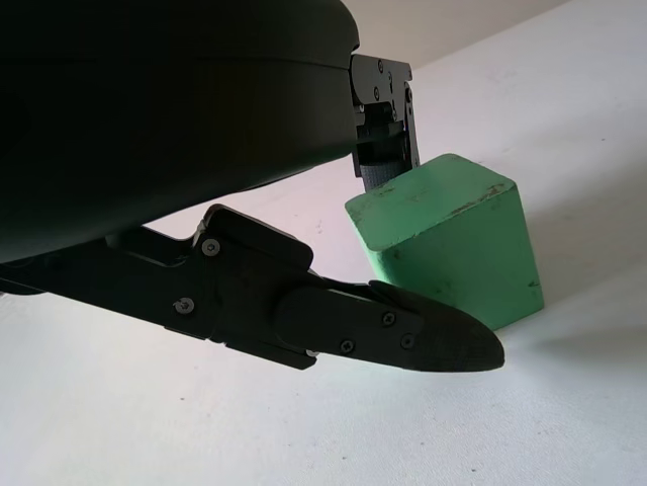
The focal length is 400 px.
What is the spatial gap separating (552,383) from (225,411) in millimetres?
130

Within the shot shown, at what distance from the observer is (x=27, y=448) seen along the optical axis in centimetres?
21.9

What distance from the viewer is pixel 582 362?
126mm

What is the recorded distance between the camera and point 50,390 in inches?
10.17

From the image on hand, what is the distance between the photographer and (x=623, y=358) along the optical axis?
0.397ft

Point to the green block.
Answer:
[451, 237]

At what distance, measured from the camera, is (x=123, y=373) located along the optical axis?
23.6cm

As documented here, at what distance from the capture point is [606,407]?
0.373 feet

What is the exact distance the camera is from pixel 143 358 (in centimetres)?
24.0

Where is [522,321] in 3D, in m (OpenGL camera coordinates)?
(0.074, -0.030, -0.147)

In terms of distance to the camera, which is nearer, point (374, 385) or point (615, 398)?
point (615, 398)

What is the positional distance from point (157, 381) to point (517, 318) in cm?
18.3

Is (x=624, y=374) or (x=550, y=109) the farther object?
(x=550, y=109)

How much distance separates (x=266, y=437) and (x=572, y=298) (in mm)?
127

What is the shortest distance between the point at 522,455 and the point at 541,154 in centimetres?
17.1

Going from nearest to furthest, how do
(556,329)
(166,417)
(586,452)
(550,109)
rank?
(586,452)
(556,329)
(166,417)
(550,109)

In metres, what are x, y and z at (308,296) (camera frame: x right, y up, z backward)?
(-0.003, -0.012, -0.088)

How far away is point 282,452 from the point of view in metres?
0.145
